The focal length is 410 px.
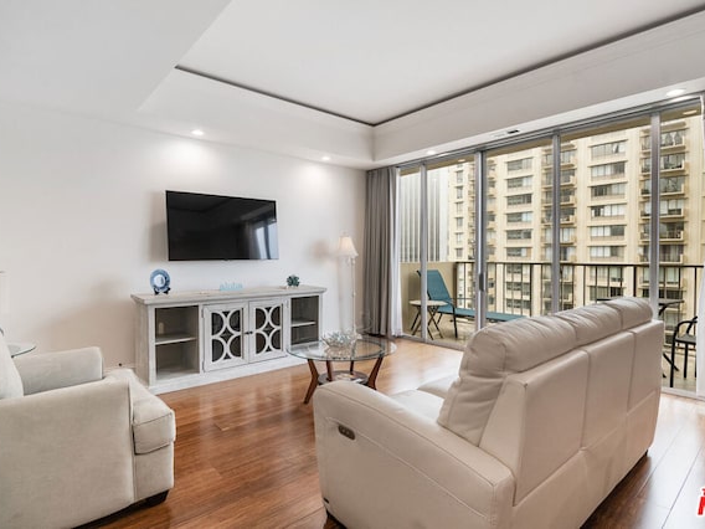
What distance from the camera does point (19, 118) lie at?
3321 mm

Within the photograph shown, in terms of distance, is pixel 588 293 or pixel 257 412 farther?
pixel 588 293

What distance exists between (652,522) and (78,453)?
242cm

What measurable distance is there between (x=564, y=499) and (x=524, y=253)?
324 centimetres

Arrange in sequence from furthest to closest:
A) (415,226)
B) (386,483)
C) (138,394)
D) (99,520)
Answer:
1. (415,226)
2. (138,394)
3. (99,520)
4. (386,483)

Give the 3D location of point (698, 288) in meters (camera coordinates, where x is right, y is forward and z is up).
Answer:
(2.86, 3.34, -0.20)

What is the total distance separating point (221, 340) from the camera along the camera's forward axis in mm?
3832

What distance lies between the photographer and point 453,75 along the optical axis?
370 cm

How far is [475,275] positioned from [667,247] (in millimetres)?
1773

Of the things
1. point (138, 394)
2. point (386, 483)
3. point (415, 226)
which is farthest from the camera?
point (415, 226)

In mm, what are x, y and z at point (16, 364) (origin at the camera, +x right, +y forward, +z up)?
(-1746, 2157, -520)

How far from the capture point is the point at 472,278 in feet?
15.8

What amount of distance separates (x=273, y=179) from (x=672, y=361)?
4308 millimetres

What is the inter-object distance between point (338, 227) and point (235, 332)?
84.7 inches

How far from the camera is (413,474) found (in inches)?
51.3

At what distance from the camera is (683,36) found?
9.23 feet

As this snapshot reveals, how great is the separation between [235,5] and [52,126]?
6.57ft

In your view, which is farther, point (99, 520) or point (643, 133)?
point (643, 133)

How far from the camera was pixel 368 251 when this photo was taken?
5778mm

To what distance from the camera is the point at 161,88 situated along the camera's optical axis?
3549 millimetres

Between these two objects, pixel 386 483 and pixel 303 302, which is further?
pixel 303 302

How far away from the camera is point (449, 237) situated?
5.12 metres

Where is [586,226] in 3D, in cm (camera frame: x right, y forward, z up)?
(221, 382, 36)
